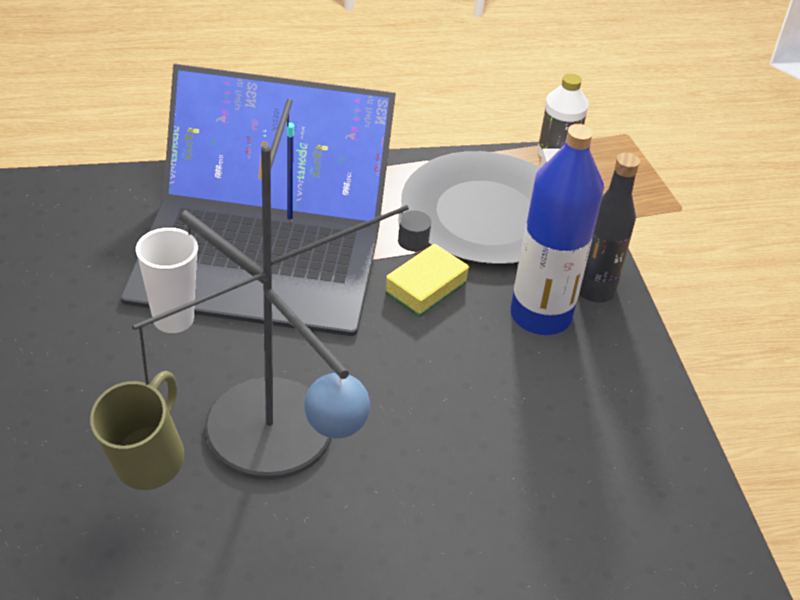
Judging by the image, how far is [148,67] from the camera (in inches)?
123.19

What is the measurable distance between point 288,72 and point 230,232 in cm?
155.5

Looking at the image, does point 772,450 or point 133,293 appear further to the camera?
point 772,450

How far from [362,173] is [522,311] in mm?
319

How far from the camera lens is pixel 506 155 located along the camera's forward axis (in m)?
1.86

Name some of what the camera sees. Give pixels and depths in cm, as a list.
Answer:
- sponge [426, 280]: 161.8 cm
- pencil [290, 172]: 131.3 cm

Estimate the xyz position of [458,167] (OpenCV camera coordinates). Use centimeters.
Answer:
(9.2, -20.9, 184.2)

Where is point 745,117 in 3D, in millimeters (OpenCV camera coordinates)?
(933, -493, 3155)

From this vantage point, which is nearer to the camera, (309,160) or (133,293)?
(133,293)

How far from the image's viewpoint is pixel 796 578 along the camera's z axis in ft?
6.90

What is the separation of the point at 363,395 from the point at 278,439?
0.939 ft

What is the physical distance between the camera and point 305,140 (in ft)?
5.58

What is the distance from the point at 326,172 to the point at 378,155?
0.265 feet

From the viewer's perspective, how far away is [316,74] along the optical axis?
10.370 ft

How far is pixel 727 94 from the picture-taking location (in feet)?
10.60

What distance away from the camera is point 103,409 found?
1215 mm

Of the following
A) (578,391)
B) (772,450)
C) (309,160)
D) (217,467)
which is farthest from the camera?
(772,450)

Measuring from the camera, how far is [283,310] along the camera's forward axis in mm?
1244
